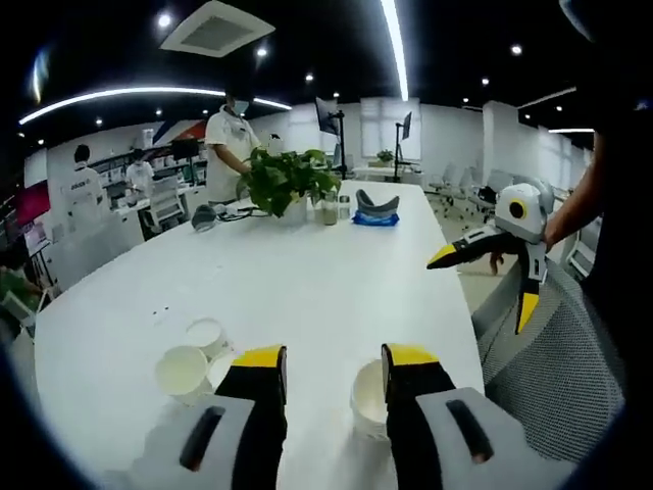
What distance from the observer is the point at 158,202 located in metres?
2.08

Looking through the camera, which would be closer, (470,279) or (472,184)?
(470,279)

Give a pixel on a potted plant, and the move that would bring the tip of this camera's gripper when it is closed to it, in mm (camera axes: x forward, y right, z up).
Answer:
[286, 182], offset (570, -150, 259)

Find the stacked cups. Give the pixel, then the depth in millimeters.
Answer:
(369, 400), 133 millimeters

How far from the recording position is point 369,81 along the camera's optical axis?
3.99m

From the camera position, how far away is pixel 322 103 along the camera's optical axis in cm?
186.2

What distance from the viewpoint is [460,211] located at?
3.94 metres

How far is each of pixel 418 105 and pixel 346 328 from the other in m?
6.09

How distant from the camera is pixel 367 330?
337 mm

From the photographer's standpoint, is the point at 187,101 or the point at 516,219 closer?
the point at 516,219

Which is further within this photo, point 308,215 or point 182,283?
point 308,215

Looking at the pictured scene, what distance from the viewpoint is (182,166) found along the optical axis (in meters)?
3.93

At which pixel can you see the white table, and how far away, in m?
(296, 275), 0.505 m

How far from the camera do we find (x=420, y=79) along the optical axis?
3450 mm

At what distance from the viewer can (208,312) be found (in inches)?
14.47

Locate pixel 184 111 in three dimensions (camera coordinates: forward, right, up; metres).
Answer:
(3.818, -3.822, 3.440)

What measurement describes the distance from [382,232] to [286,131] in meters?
6.05

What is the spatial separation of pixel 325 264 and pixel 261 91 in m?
5.61

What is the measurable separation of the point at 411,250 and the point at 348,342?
1.245 feet

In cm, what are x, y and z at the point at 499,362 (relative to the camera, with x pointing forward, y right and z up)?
(22.9, 27.2, -19.2)
